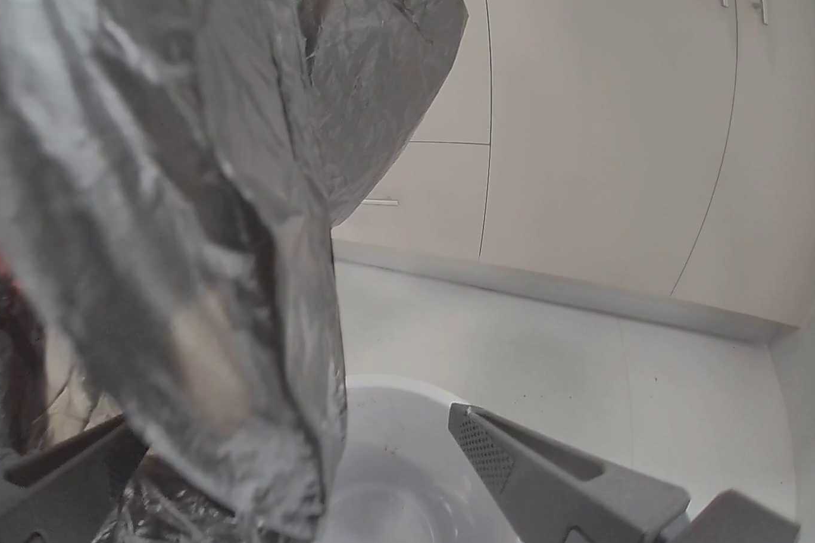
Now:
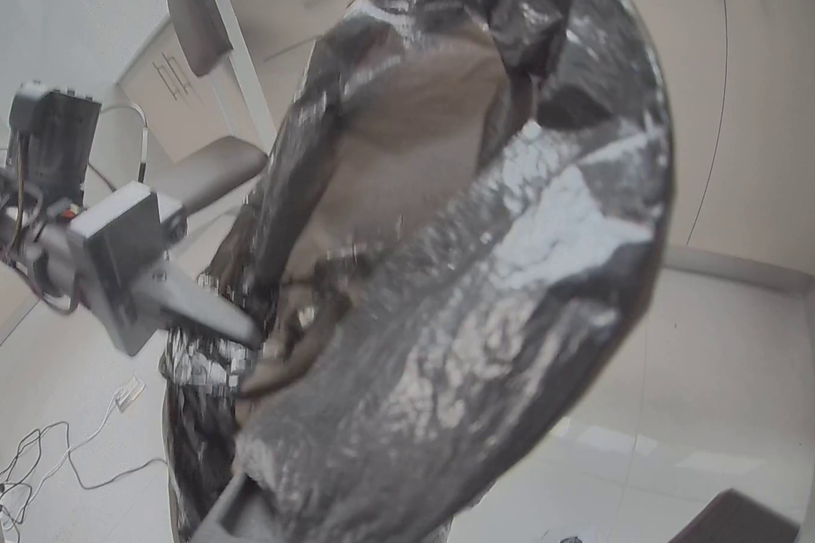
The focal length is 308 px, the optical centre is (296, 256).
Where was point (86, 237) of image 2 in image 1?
moved
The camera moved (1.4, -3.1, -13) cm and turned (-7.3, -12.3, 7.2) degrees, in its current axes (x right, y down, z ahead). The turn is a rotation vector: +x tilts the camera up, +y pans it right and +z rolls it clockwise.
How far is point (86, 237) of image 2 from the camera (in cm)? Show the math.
Match in image 1: it moved, so can't triangulate
Depth ≈ 11.7 cm
